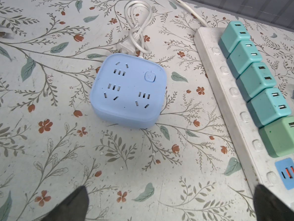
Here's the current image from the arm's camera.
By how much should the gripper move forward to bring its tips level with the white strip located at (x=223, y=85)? 19.7 cm
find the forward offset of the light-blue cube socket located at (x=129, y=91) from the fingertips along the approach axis 15.1 cm
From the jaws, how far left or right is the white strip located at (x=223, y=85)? Right: 9.1 cm
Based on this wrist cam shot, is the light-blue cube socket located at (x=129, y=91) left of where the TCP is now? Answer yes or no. Yes
